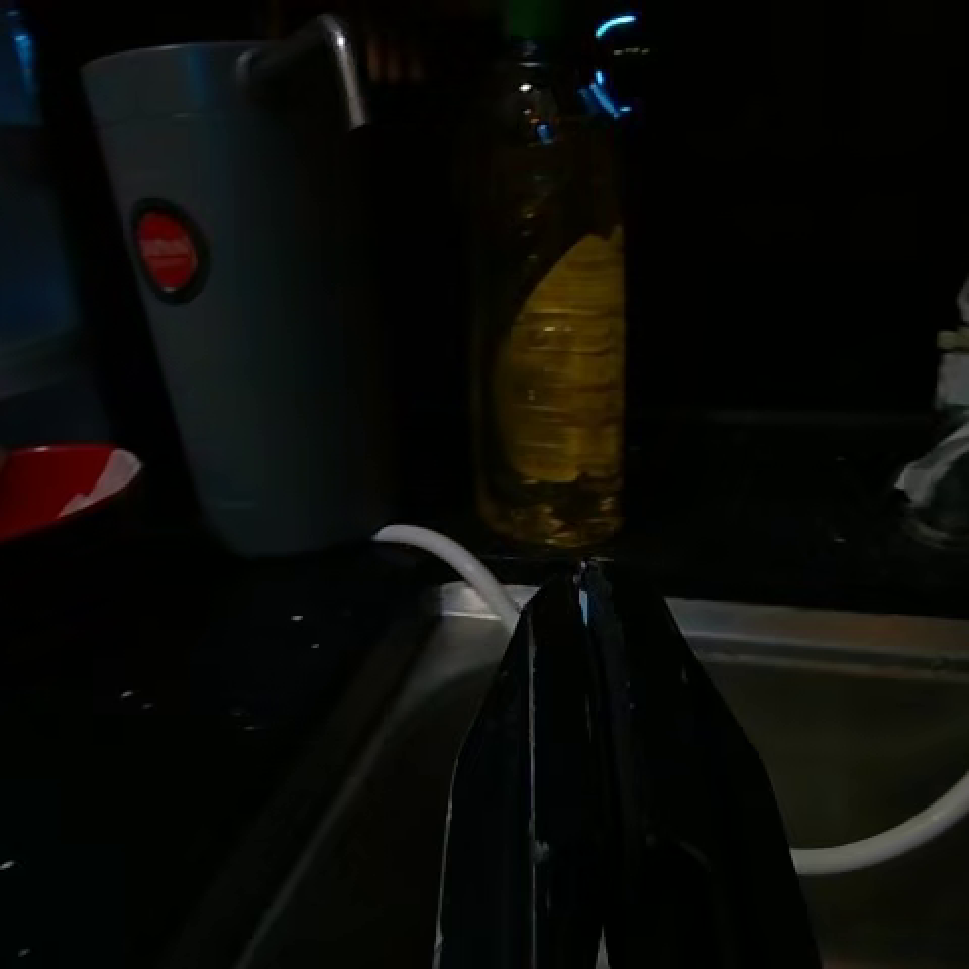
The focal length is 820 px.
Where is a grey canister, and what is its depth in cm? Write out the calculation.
Location: (223, 136)
Edges: (213, 45), (320, 545)
Size in the image = √((320 - 213)² + (545 - 45)²) = 511 px
True size ≈ 23.7 cm
Depth = focal length · true size / size in the image = 820 · 23.7 / 511 = 38.0 cm
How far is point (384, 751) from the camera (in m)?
0.353
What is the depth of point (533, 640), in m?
0.089
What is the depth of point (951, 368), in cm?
39.0
